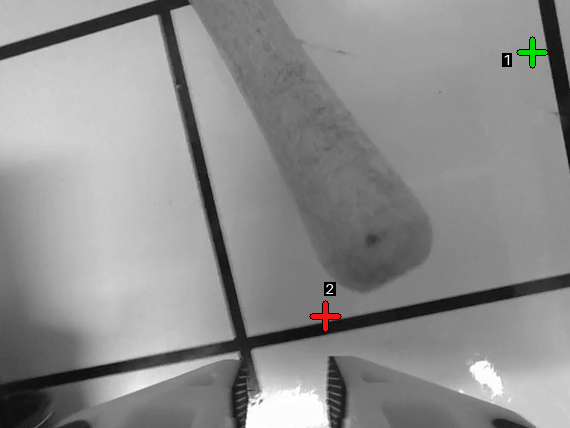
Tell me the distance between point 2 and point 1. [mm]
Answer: 90 millimetres
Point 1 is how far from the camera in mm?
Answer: 109 millimetres
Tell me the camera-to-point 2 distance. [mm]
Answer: 116 millimetres
